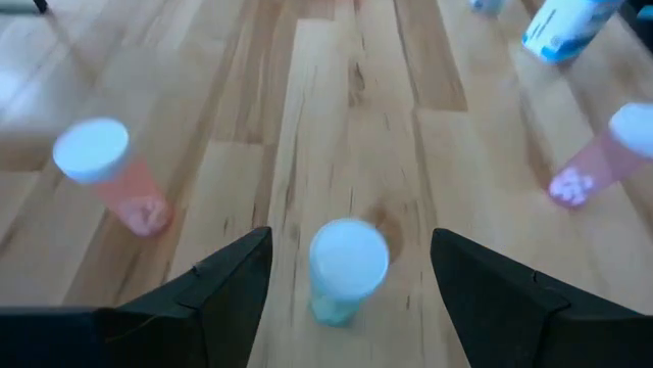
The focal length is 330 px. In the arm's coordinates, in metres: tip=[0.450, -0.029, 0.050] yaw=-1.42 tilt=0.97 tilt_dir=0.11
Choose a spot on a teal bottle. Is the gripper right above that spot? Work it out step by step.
Teal bottle: at (347, 268)
Where the gripper would land: (359, 244)
Offset right in the picture ≈ -0.004 m
Offset up in the picture ≈ -0.007 m
Picture right, in the arm's axes = (cos(yaw), sin(yaw)) = (cos(-1.42), sin(-1.42)) = (0.150, -0.989)
Picture up, in the arm's axes = (-sin(yaw), cos(yaw)) = (0.989, 0.150)
Move = offset right × picture right + offset up × picture up = -0.004 × (0.150, -0.989) + (-0.007) × (0.989, 0.150) = (-0.008, 0.003) m
Goal = tip + move = (0.450, -0.029) + (-0.008, 0.003) = (0.442, -0.026) m
Distance to move = √((-0.008)² + 0.003²) = 0.009 m
Lined up (within 0.02 m)? 0.009 < 0.02, so yes
